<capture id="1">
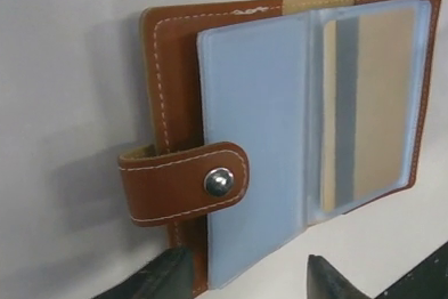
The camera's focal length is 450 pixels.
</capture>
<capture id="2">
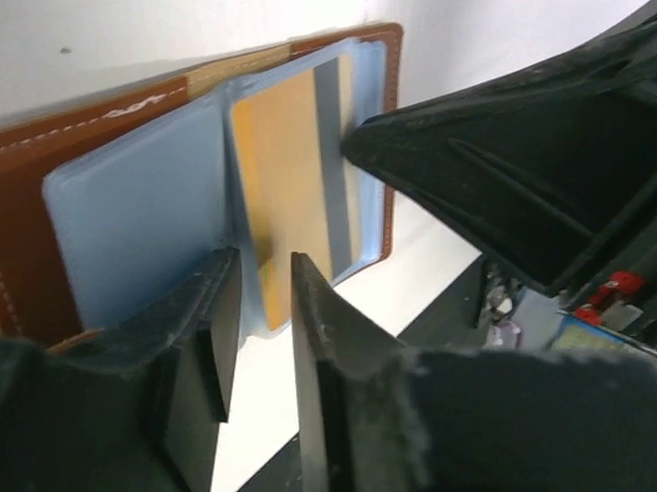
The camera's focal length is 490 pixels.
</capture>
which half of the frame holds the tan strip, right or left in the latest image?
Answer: left
